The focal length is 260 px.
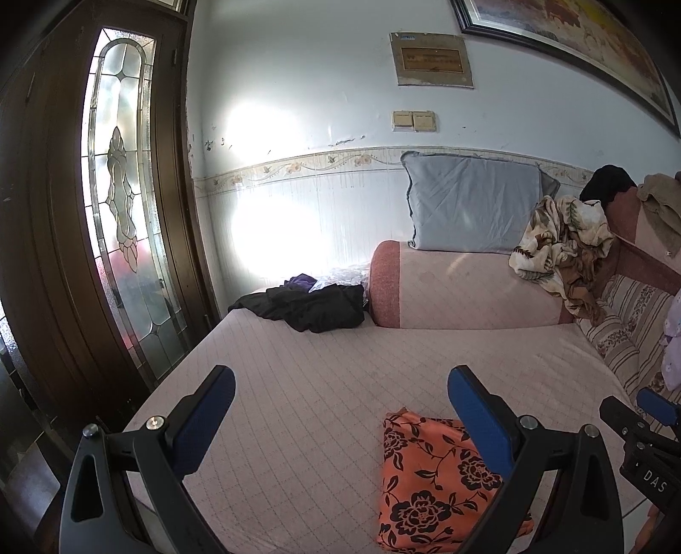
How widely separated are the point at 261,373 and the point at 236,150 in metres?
0.996

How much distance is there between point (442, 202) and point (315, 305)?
0.571 m

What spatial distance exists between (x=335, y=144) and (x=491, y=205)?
2.150 feet

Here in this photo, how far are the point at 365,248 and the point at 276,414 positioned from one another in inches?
30.57

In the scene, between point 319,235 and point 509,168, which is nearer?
point 509,168

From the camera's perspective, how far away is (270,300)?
928mm

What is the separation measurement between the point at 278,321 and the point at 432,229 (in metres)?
0.623

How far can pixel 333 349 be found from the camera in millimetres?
722

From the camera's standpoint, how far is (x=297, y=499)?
32.1 cm

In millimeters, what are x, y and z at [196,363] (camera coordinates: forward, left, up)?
(670, 417, -207)

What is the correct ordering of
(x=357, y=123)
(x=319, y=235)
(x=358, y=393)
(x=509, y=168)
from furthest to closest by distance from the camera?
(x=319, y=235)
(x=357, y=123)
(x=509, y=168)
(x=358, y=393)

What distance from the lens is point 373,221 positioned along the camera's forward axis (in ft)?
3.408

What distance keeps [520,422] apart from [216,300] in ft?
4.525

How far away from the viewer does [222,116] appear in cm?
96.4

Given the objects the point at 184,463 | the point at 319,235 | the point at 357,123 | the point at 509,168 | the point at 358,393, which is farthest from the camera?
the point at 319,235

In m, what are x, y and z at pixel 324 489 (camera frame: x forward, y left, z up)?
(0.340, 0.024, -0.320)

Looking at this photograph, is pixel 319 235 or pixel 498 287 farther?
pixel 319 235

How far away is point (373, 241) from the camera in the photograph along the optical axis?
106.9cm

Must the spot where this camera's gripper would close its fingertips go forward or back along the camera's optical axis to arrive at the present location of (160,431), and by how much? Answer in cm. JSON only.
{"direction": "back", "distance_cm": 6.9}

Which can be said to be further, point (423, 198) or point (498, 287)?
point (423, 198)

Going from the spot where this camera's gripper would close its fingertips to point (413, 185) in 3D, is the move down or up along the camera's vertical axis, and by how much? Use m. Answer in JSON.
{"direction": "up", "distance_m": 0.425}

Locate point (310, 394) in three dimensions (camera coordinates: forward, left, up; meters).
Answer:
(0.565, 0.063, -0.230)

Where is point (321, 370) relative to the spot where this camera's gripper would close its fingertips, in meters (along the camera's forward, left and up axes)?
(0.515, 0.042, -0.160)

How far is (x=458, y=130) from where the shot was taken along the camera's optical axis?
2.676 feet

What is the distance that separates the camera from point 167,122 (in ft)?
2.634

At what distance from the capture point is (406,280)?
0.827 meters

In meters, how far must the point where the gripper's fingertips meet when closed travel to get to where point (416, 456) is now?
0.316
